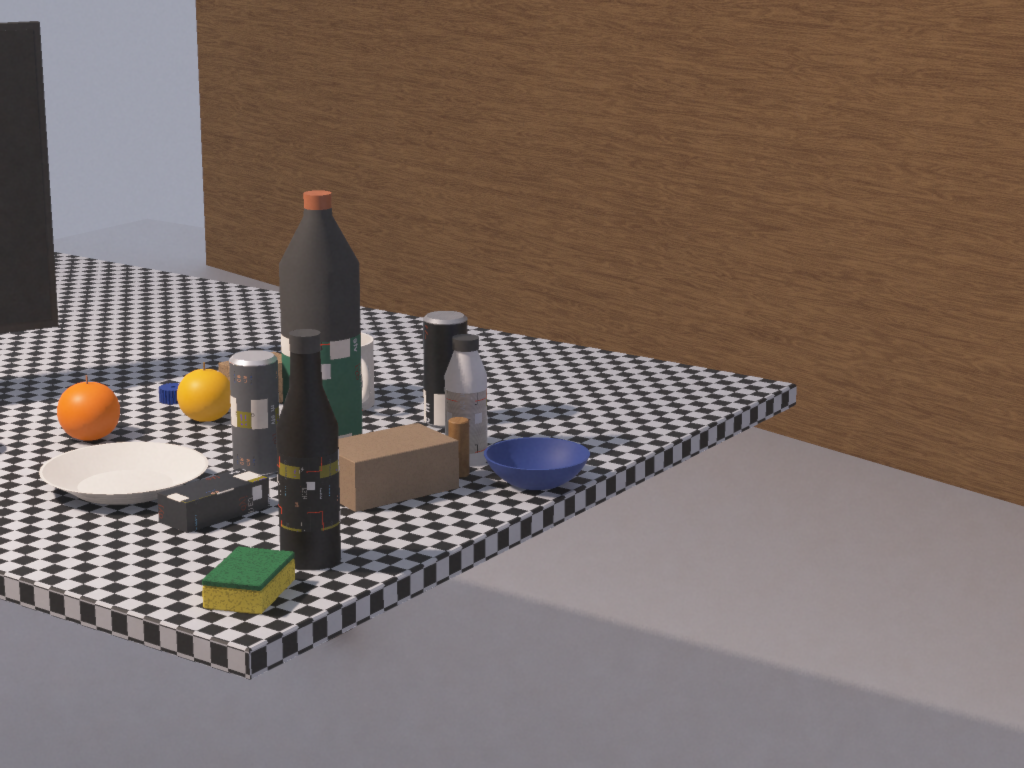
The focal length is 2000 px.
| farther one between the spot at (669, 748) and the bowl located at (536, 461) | spot at (669, 748) |
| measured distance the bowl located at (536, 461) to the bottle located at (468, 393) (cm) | 11 |
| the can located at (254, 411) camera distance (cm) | 219 |
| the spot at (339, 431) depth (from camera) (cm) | 221 |
